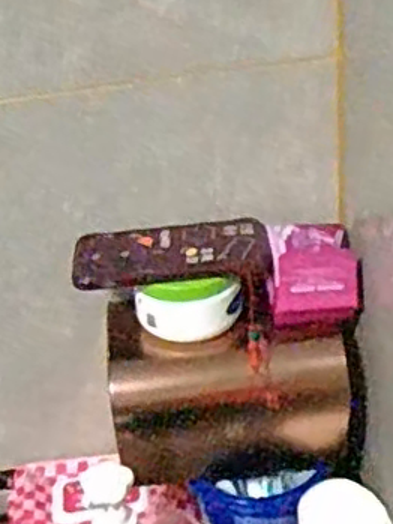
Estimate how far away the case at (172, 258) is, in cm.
72.9
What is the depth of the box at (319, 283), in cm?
73.6
